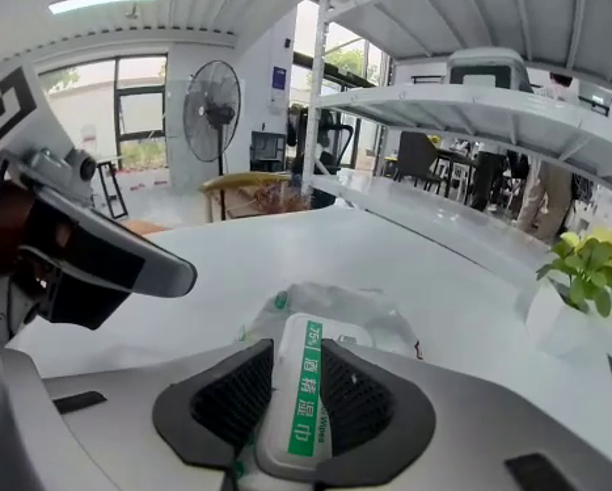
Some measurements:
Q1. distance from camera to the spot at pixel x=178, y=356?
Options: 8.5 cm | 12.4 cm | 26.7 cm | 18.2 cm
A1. 12.4 cm

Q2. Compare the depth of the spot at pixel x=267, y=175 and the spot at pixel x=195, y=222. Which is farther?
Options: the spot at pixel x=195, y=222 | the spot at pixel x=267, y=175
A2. the spot at pixel x=195, y=222

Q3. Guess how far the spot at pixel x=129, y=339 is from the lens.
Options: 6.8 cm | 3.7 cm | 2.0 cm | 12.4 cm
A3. 12.4 cm

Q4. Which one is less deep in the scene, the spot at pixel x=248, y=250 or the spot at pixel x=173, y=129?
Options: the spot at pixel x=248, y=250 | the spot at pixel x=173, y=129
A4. the spot at pixel x=248, y=250

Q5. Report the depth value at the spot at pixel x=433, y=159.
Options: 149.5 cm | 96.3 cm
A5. 149.5 cm

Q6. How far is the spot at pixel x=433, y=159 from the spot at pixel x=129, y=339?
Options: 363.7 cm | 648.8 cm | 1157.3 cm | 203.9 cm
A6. 203.9 cm

